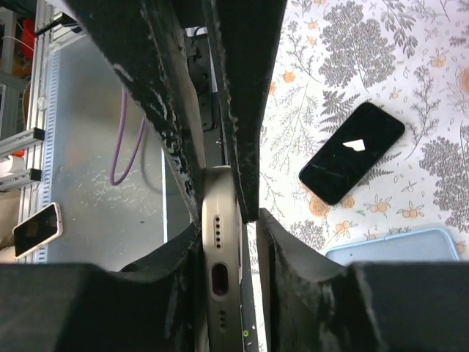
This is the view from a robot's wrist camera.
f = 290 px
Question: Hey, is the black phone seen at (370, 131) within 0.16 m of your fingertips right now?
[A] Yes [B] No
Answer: [B]

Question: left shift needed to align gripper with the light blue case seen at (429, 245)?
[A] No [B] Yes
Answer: [A]

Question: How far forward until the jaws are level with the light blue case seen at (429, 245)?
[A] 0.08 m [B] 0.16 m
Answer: [A]

